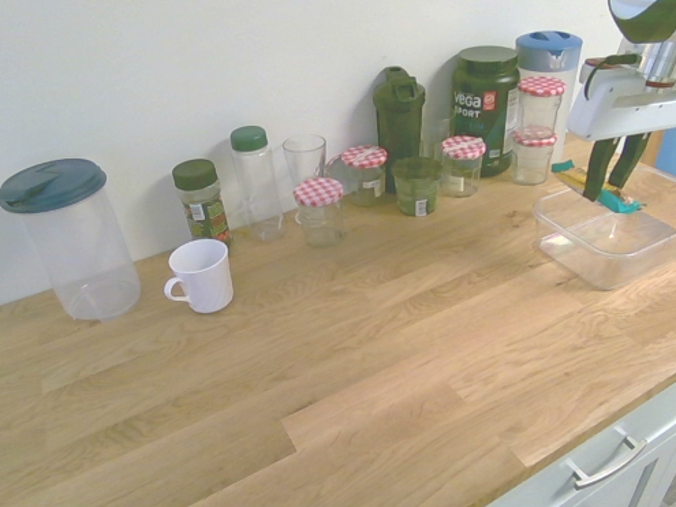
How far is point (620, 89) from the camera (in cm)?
60.9
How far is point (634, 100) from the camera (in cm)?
63.5
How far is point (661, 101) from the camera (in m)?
0.66
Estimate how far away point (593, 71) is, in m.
0.59
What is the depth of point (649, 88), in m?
0.62
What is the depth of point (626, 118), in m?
0.64
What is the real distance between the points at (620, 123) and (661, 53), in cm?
8.4
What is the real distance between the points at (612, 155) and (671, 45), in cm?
14.0
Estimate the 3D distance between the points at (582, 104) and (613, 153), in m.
0.10
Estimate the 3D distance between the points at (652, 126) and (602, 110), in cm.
10.8
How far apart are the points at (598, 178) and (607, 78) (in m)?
0.15
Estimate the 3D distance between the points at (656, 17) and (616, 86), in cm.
13.2
